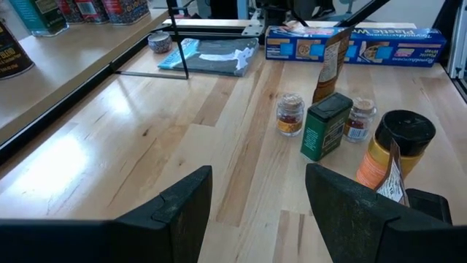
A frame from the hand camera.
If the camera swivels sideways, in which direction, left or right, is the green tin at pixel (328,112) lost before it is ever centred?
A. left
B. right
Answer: A
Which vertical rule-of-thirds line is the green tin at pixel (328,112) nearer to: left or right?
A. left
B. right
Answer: B
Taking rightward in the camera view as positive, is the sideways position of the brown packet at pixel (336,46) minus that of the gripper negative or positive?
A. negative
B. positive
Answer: B
